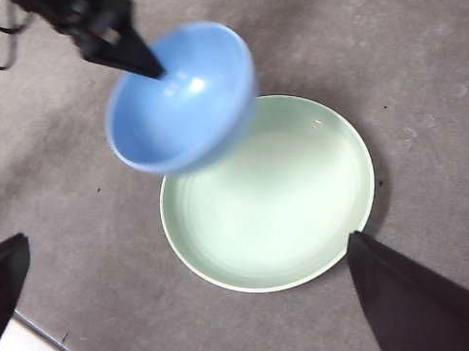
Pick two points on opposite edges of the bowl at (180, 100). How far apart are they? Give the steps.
Physical span ≈ 14.0 cm
Edges: (124, 162), (244, 42)
Apparent span = √((244 − 124)² + (162 − 42)²) = 170 px
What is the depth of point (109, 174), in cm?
50.6
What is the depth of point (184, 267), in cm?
41.1
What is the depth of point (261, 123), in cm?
45.9
